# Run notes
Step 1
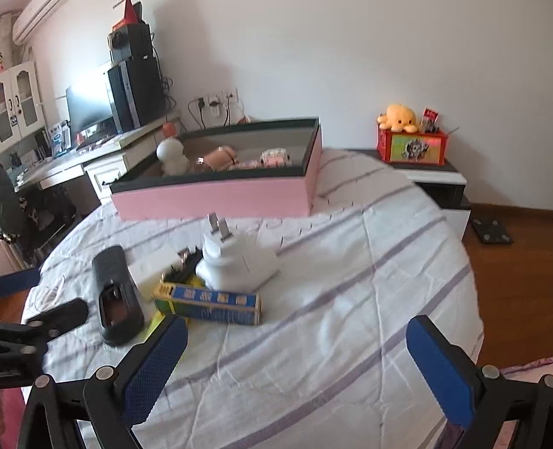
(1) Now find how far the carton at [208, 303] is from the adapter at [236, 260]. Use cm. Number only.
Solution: 3.6
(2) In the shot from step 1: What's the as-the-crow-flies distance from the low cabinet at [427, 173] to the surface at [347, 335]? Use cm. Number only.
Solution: 110.7
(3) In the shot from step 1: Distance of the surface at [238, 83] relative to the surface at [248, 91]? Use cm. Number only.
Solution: 7.0
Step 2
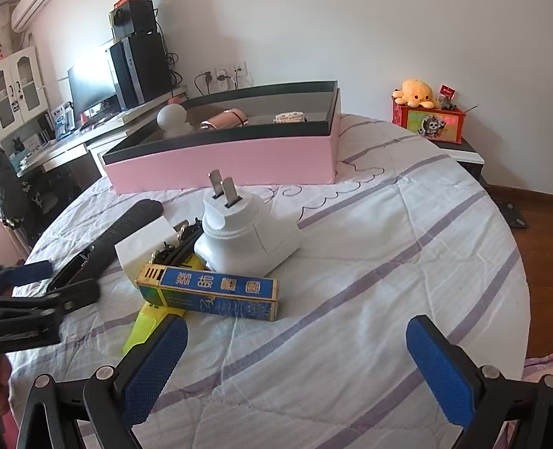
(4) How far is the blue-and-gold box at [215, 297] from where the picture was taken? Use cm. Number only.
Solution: 12.7
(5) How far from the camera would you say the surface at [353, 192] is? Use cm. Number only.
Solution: 21.0
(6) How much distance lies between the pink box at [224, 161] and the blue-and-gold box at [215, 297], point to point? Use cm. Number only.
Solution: 15.1
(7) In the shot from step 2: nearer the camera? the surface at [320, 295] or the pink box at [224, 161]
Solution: surface at [320, 295]
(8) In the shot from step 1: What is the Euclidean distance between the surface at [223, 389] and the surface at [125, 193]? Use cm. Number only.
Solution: 29.2
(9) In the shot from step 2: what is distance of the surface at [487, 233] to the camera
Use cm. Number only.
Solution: 14.7
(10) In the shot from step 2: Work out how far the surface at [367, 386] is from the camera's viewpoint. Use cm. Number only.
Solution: 9.3
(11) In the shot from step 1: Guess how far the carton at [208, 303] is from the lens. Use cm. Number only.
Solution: 16.9
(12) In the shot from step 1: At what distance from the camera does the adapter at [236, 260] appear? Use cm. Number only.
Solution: 18.2
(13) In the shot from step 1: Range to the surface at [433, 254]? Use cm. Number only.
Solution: 20.0
